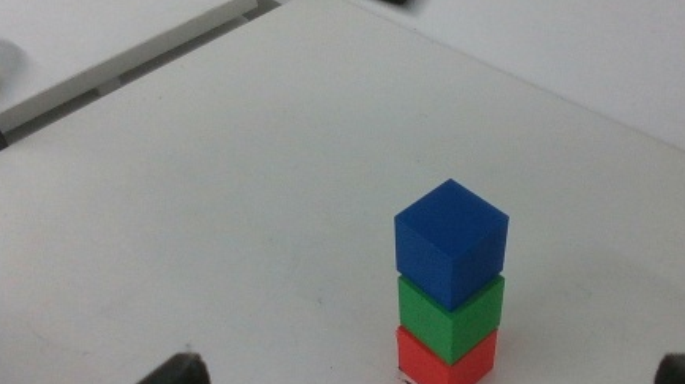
The camera is separated from pixel [105, 157] by 71.7 cm.
In camera coordinates, pixel [174, 86] has a depth of 79.5 cm.
Between pixel [320, 383] and pixel [71, 192], the distance is 31.8 cm.
Looking at pixel [472, 310] and pixel [10, 103], what sits nearer the lens is pixel [472, 310].
